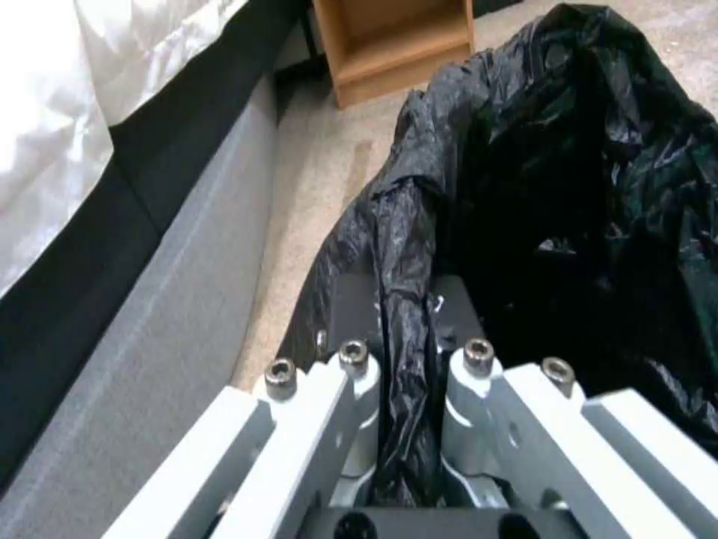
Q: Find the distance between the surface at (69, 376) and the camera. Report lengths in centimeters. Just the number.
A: 36.3
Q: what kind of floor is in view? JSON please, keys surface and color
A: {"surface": "speckled floor", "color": "beige"}
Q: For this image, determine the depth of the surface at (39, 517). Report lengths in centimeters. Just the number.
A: 31.4
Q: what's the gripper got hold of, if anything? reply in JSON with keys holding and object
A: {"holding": true, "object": "edge of a black plastic bag"}
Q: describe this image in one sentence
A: A gripper with pale metal fingers pinches the edge of an open, crinkly black plastic bag, with a grey padded panel and white fabric on the left and a wooden shelf unit behind.
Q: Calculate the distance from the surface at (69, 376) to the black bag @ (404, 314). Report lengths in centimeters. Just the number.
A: 40.3
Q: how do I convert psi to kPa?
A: Multiply the psi value by about 6.895 to get kPa.
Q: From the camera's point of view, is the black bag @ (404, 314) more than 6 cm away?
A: Yes.
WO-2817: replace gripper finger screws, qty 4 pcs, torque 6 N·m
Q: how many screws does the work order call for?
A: The work order calls for 4 screws.
